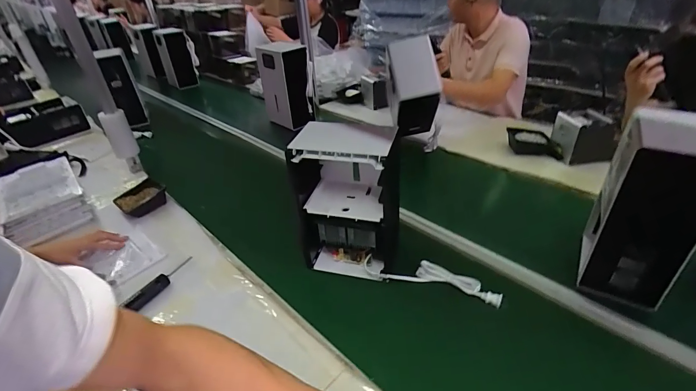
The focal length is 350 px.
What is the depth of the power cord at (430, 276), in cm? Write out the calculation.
Endpoints: (363, 261), (502, 294)
True size ≈ 34.0 cm
Apparent size = √((502 - 363)² + (294 - 261)²) = 143 px
Depth = focal length × true size / apparent size = 350 × 34.0 / 143 = 83.2 cm
